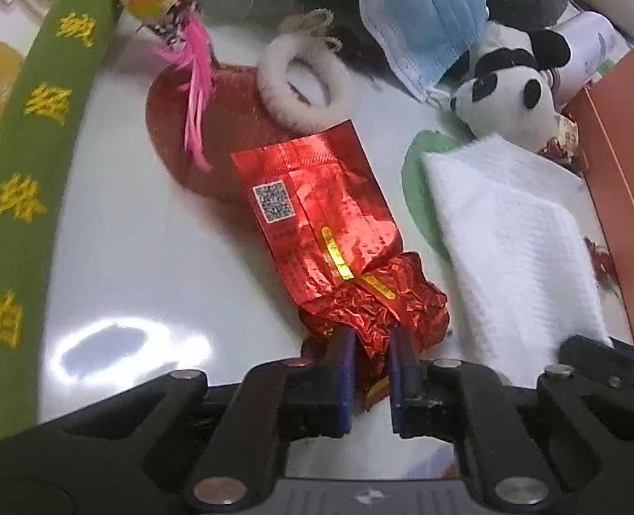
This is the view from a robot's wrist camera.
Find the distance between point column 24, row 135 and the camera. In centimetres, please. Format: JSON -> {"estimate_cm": 13.8}
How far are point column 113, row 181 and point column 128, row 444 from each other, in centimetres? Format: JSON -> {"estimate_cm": 12.9}
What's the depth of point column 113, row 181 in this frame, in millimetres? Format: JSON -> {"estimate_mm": 179}
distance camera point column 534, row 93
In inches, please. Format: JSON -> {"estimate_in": 10.1}
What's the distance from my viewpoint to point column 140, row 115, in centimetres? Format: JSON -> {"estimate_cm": 19.7}
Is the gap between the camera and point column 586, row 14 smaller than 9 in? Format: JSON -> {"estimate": false}
